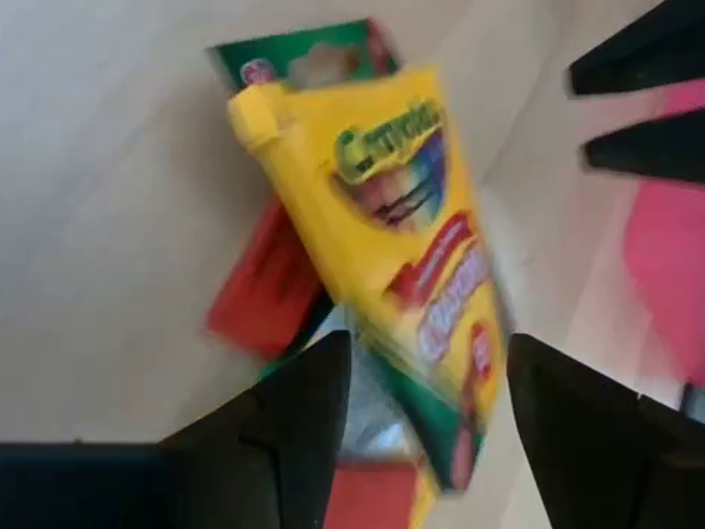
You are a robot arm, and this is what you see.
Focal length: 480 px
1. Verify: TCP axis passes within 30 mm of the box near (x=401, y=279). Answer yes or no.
Yes.
